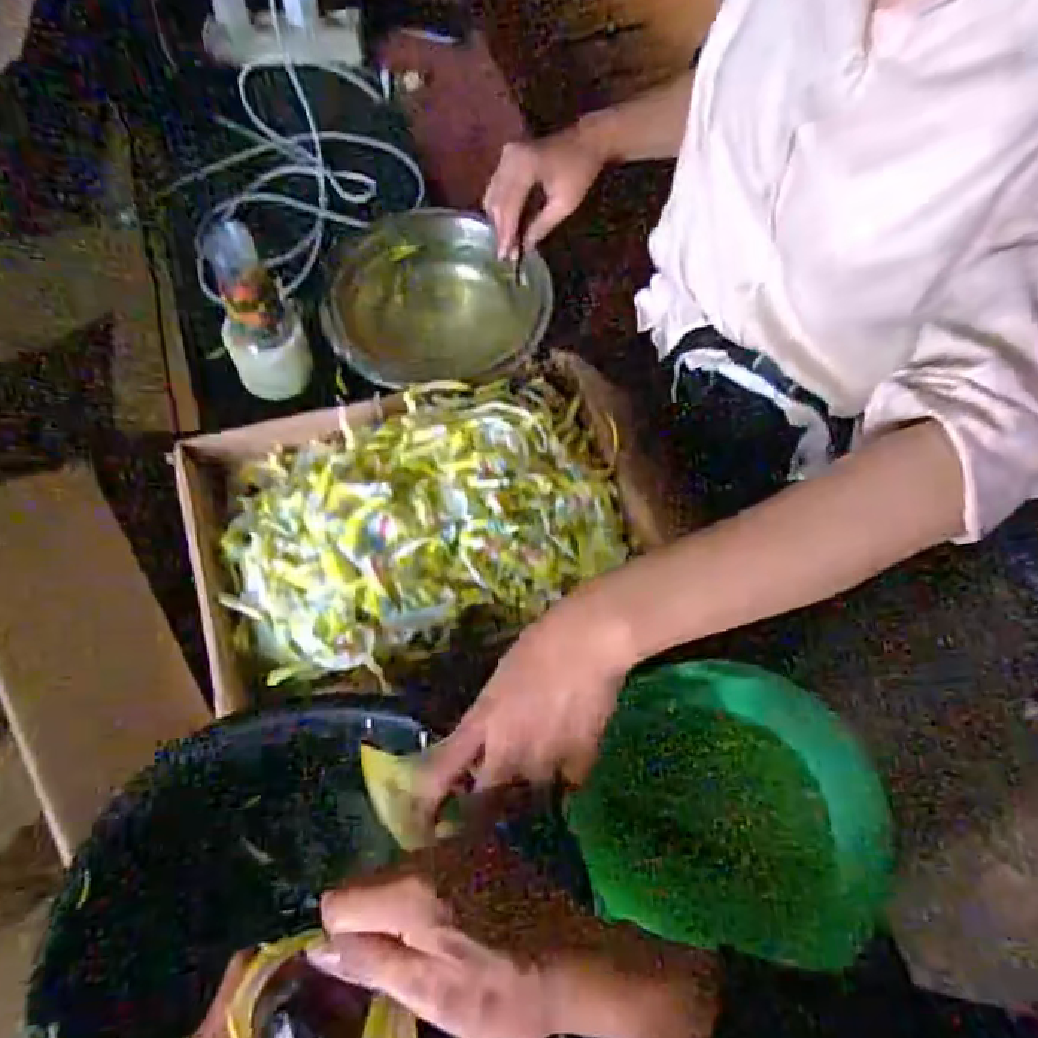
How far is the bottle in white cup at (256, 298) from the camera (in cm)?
82.9
